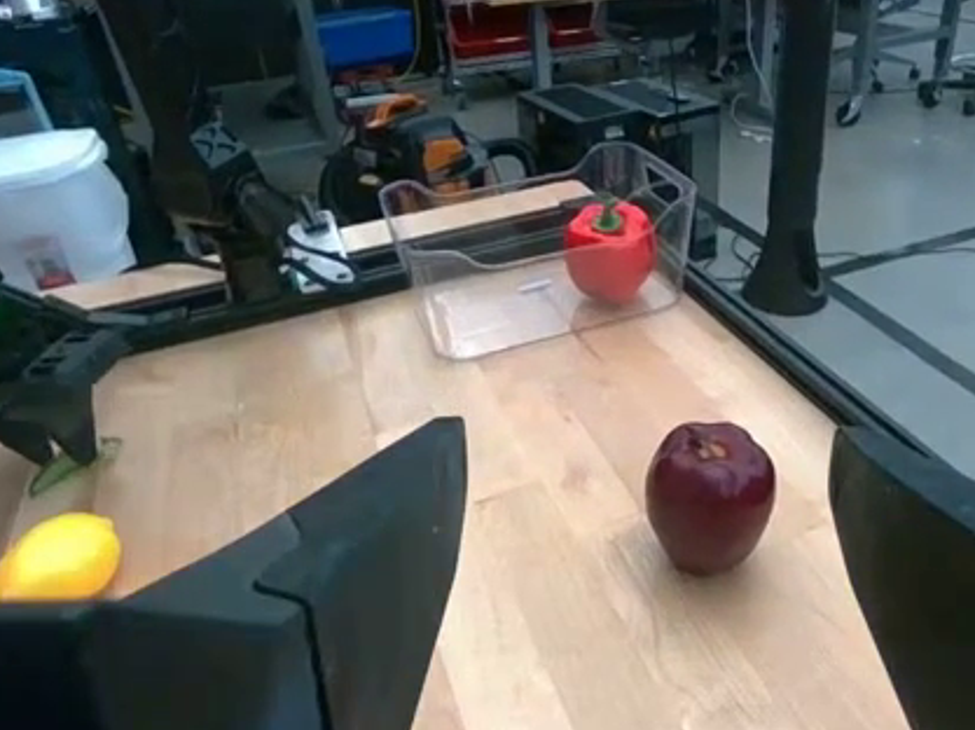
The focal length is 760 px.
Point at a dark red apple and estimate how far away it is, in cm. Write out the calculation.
Pixel: (709, 483)
Edge pixels: (710, 424), (710, 574)
Span in pixels = 574 - 424 = 150 px
Real span ≈ 8.2 cm
Distance = focal length × real span / span in pixels = 760 × 8.2 / 150 = 41.5 cm
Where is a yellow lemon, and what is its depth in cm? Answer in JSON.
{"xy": [59, 565], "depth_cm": 41.1}
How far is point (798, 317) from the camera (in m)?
2.27
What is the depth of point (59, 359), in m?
0.46
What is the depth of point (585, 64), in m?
3.71
